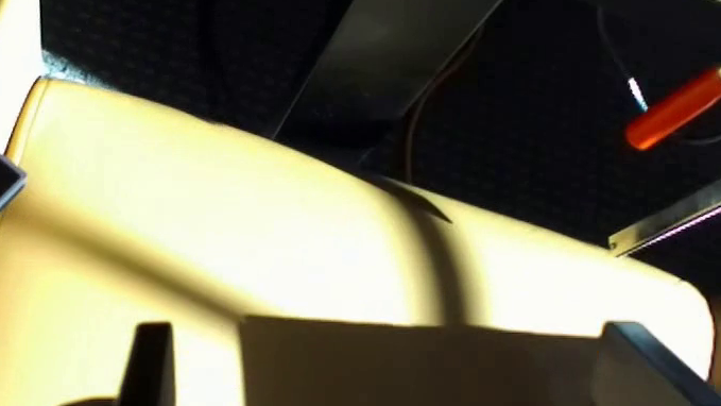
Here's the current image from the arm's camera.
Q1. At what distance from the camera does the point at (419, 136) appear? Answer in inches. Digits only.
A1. 47.7

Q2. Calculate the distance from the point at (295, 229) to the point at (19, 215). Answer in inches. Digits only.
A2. 7.4

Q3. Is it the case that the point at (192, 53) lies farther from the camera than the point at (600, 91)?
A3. No.

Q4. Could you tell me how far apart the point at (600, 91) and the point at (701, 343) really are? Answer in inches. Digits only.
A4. 30.4

